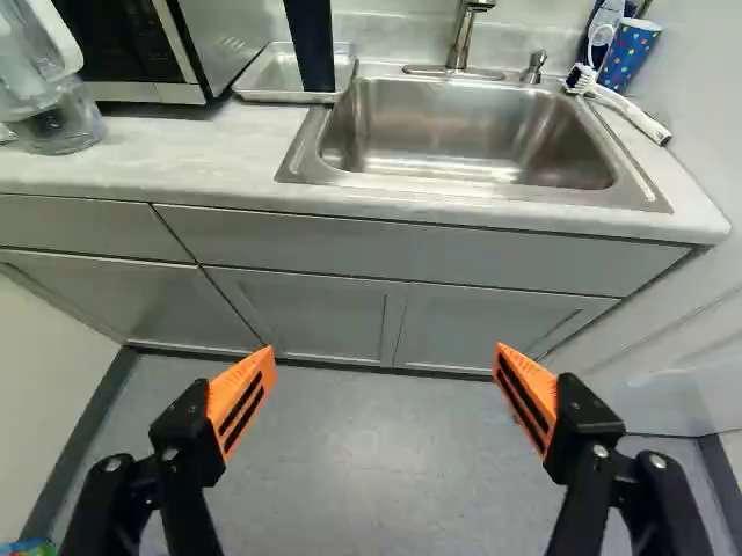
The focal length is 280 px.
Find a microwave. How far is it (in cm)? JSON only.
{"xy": [175, 46], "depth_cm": 41.9}
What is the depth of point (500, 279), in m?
0.551
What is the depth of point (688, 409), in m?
0.693
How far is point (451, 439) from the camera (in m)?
0.984
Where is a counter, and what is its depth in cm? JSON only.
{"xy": [116, 163], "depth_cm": 44.3}
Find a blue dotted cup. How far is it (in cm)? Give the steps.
Position in the image: (630, 55)
Endpoints: (611, 45), (643, 61)
Apparent size = sqrt((643 - 611)^2 + (61 - 45)^2) = 36 px
Actual size ≈ 7.9 cm
Depth = focal length * actual size / apparent size = 280 * 7.9 / 36 = 61.4 cm
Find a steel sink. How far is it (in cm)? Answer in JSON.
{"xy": [464, 127], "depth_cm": 74.0}
